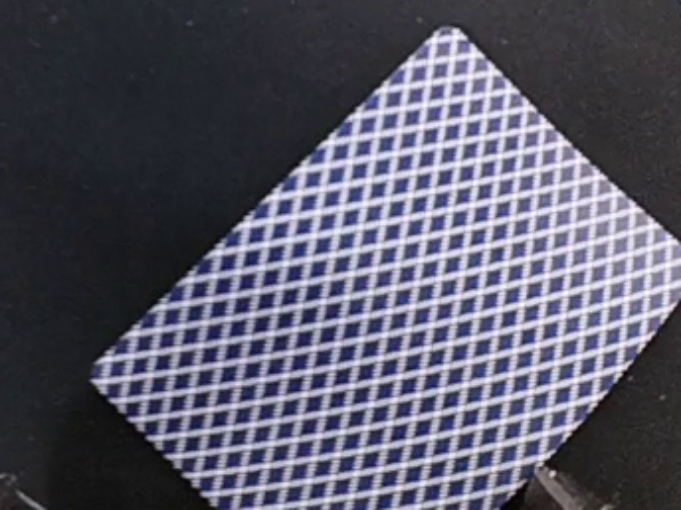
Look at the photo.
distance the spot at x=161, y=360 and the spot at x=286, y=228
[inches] about 1.2 inches
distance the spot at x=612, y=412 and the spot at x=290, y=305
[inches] about 2.3 inches
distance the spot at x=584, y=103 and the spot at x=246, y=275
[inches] about 2.6 inches
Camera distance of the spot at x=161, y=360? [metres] about 0.107 metres
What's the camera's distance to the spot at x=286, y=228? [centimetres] about 10.9 centimetres
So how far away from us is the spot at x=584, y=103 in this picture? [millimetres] about 112 millimetres
